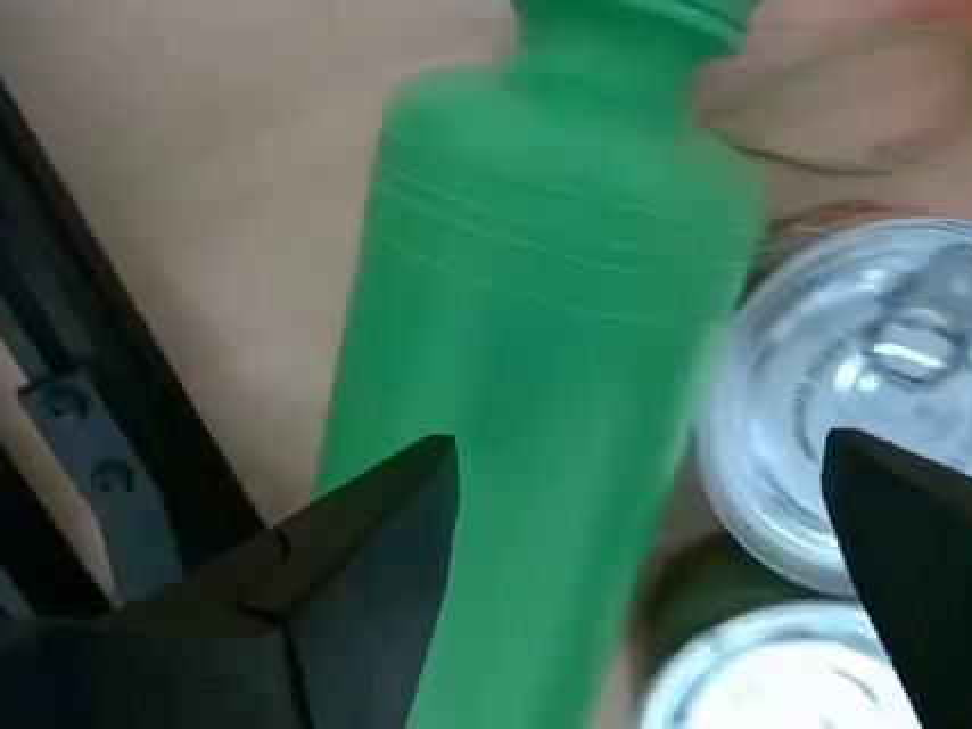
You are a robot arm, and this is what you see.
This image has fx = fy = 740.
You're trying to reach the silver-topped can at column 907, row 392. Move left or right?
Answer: right
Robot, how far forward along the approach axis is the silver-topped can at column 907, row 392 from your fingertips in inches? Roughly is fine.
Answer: 2
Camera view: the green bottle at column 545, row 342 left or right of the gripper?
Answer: left
